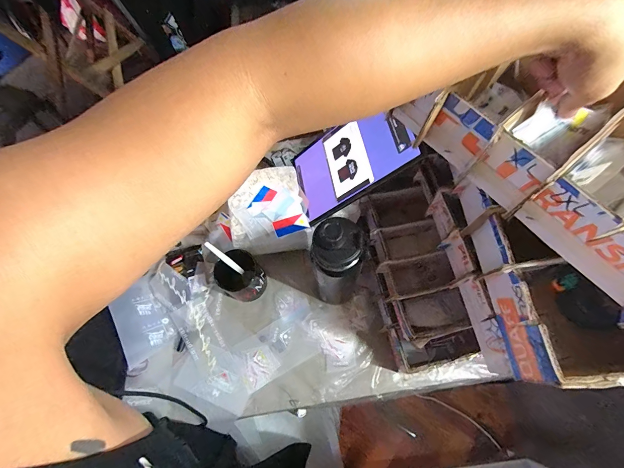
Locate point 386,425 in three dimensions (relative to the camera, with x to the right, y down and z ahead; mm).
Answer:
(304, 786, 1281)

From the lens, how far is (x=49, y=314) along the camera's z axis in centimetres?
14.4

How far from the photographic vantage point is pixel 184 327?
63.3 cm

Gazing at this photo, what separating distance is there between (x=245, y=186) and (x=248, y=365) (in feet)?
1.146

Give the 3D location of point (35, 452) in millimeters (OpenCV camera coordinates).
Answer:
(-132, 104, 149)

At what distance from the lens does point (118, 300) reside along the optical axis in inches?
24.66

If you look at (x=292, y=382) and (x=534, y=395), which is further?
(x=534, y=395)

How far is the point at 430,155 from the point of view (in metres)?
0.488

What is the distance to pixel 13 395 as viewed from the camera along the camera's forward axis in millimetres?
138

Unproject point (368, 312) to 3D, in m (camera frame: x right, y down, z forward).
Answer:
(0.115, 0.159, 0.636)

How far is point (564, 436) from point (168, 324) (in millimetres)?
1277

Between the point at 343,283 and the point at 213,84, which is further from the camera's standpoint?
the point at 343,283

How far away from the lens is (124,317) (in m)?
0.620

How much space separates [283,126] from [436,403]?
1.430m

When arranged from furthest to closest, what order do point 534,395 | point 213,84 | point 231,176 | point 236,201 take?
point 534,395
point 236,201
point 231,176
point 213,84

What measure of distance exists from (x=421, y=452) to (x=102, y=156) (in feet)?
4.839

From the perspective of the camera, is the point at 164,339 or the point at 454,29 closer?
the point at 454,29

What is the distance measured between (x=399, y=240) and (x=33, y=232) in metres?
0.536

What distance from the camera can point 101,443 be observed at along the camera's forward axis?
0.185m

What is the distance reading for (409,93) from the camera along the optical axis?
0.728ft

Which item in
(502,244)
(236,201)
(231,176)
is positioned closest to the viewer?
(231,176)

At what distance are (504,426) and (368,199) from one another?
3.790ft

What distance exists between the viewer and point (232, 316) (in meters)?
0.651
